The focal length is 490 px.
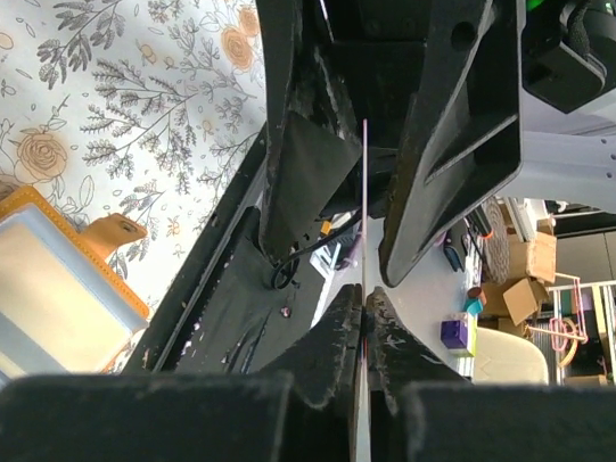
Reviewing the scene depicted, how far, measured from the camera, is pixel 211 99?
423 millimetres

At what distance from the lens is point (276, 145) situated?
0.18 m

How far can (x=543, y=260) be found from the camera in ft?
10.37

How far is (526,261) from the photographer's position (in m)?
3.13

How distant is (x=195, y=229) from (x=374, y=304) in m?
0.28

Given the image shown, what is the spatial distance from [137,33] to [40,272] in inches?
7.64

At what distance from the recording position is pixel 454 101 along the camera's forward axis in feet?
0.53

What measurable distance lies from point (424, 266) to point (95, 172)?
52.9 centimetres

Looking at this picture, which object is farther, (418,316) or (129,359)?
(418,316)

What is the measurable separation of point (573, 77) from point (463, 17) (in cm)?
14.4

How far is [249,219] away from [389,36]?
271 millimetres

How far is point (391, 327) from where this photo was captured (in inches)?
4.11

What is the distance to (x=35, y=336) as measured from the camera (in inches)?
10.47

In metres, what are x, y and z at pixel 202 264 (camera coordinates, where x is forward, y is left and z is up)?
(0.386, 0.079, -0.026)

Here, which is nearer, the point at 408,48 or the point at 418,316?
the point at 408,48

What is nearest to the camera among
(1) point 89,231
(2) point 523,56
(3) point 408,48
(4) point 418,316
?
(3) point 408,48

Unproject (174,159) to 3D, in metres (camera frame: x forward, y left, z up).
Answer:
(0.380, 0.097, 0.053)

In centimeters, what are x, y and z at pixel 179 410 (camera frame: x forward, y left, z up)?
(3.4, 0.8, -1.2)

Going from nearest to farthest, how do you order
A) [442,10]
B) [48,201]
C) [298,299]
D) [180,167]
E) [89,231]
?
[442,10], [48,201], [89,231], [180,167], [298,299]

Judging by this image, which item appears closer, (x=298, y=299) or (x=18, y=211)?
(x=18, y=211)

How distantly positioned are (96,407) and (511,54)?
0.532 feet

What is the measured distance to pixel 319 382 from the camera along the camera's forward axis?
0.249ft

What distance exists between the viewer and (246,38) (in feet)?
1.56
